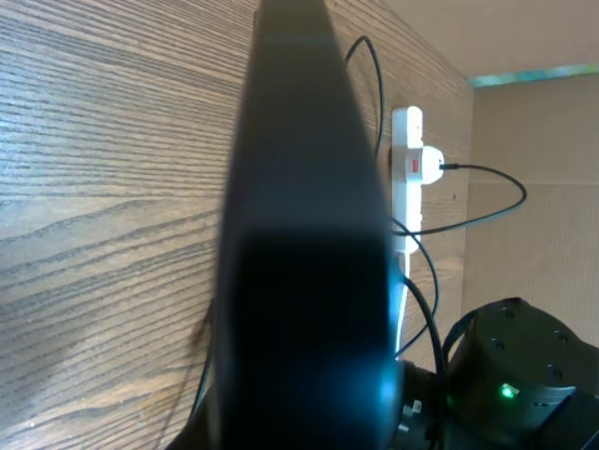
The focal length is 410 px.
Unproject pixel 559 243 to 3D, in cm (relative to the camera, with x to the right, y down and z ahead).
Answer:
(52.5, 3.7, 86.5)

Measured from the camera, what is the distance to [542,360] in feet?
0.737

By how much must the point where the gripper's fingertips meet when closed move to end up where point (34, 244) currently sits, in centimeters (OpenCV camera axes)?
(-13.3, -2.4, 11.0)

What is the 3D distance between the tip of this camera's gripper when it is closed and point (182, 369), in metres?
0.227

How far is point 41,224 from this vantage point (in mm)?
207

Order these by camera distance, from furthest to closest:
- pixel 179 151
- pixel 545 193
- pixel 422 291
pixel 545 193 → pixel 422 291 → pixel 179 151

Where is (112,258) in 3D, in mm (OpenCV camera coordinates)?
(-116, 21, 243)

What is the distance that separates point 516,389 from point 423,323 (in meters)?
0.550

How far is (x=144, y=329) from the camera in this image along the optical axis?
0.264m

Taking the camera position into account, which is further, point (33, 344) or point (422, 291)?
point (422, 291)

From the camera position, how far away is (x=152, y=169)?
0.263m

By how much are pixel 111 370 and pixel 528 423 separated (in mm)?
240

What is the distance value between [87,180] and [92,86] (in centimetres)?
5.5

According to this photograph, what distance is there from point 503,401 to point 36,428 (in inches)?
9.98

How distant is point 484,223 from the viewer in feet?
3.095

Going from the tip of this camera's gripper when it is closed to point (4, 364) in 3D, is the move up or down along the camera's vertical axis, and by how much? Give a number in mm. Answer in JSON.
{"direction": "down", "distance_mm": 38}

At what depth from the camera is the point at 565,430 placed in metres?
0.220

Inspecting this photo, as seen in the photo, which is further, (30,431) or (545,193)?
(545,193)

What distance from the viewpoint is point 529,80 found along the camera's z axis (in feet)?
2.887

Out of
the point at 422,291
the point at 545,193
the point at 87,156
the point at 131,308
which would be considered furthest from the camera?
the point at 545,193

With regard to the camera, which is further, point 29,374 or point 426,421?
point 426,421

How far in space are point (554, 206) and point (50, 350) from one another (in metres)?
0.931

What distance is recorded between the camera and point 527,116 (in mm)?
886

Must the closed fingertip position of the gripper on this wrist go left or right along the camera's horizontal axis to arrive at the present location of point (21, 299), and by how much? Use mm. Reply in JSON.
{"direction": "left", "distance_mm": 137}

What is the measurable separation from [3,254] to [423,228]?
0.637m

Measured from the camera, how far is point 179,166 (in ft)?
0.922

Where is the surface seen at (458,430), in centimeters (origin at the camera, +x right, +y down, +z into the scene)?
(9.5, 12.3, 25.0)
